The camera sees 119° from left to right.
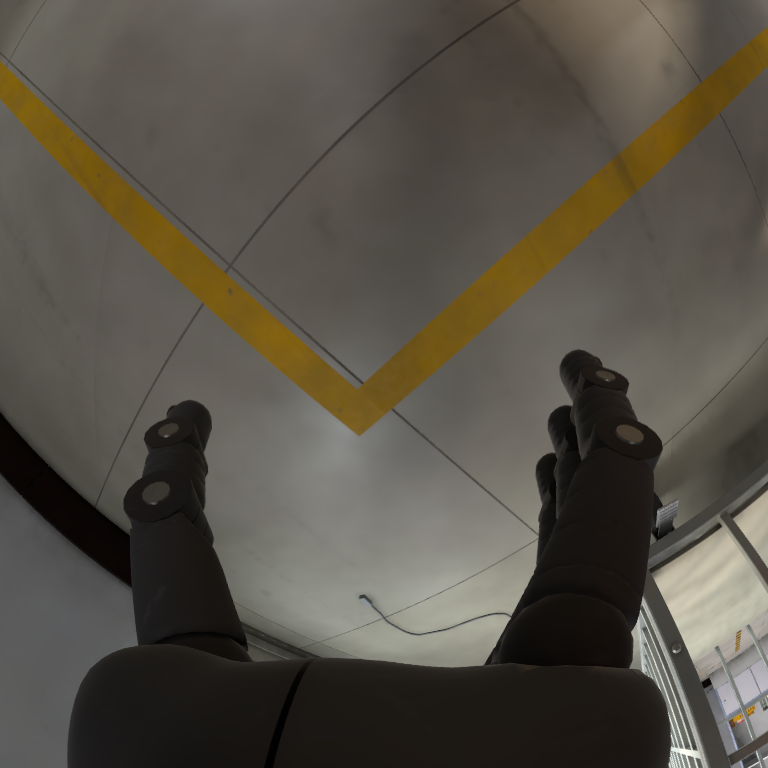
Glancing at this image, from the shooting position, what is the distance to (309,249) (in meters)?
0.38

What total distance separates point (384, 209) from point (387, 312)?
0.379 feet

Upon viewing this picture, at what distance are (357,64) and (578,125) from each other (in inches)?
9.87

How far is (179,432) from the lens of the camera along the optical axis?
110mm

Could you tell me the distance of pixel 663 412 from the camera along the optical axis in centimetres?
46.2

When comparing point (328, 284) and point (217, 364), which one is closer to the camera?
point (328, 284)

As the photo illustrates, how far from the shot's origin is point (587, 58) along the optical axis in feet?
0.85

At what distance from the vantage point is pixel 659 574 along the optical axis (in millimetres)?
407

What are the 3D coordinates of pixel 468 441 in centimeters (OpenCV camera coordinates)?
(11.5, 7.8, 48.7)

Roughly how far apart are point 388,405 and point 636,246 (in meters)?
0.38

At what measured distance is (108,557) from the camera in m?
0.56

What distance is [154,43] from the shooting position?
0.820 feet

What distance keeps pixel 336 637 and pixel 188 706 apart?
3.179 feet

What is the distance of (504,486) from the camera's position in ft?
1.72

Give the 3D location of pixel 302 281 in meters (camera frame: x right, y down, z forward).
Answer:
(-0.092, -0.115, 0.397)

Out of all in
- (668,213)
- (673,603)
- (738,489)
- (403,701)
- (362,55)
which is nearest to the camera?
(403,701)

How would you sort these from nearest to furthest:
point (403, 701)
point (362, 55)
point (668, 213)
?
point (403, 701) → point (362, 55) → point (668, 213)

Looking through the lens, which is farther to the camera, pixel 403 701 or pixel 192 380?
pixel 192 380

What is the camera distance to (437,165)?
33.6cm

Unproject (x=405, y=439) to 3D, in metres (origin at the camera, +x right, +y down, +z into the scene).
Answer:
(0.029, 0.074, 0.488)

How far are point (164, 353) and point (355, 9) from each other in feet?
1.60

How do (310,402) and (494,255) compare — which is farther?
(310,402)

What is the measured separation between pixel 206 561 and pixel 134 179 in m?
0.48
